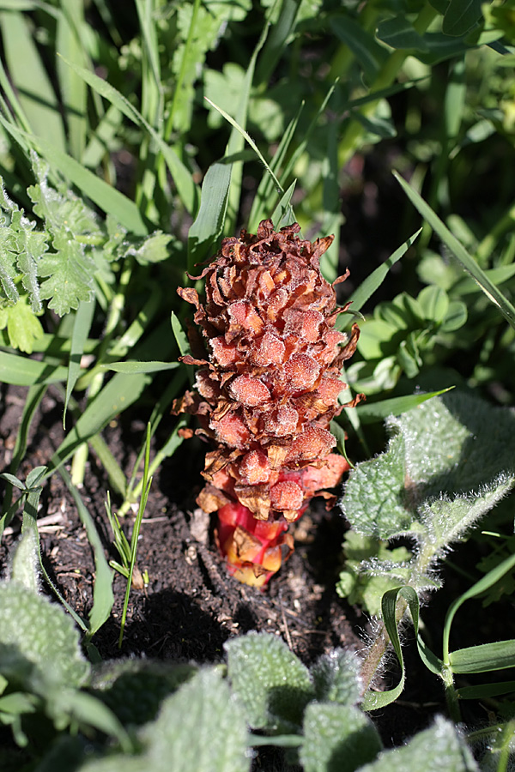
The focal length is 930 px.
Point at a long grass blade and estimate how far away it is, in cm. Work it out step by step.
Location: (139, 119)
Opposite edges: (65, 59), (197, 200)
Size in pixels = √((197 − 65)² + (200 − 59)²) = 193 px
True size ≈ 7.3 cm
Distance from the camera = focal length × true size ÷ size in pixels = 930 × 7.3 ÷ 193 = 35.2 cm
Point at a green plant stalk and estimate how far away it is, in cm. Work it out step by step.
Location: (100, 374)
Opposite edges: (73, 482), (130, 261)
Size in pixels = √((130 − 73)² + (482 − 261)²) = 228 px
True size ≈ 9.2 cm
Distance from the camera = focal length × true size ÷ size in pixels = 930 × 9.2 ÷ 228 = 37.5 cm
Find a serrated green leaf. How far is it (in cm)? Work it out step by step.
Location: (269, 682)
Opposite edges: (245, 636), (293, 730)
Size in pixels = √((293 − 245)² + (730 − 636)²) = 106 px
True size ≈ 3.2 cm
Distance from the camera = focal length × true size ÷ size in pixels = 930 × 3.2 ÷ 106 = 28.1 cm
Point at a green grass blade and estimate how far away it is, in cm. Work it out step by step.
Location: (222, 182)
Opposite edges: (190, 271), (267, 27)
Size in pixels = √((267 − 190)² + (271 − 27)²) = 256 px
True size ≈ 9.3 cm
Distance from the camera = focal length × true size ÷ size in pixels = 930 × 9.3 ÷ 256 = 33.8 cm
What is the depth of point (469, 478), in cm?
36.0
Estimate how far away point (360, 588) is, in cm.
35.6
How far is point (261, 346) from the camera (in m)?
0.297
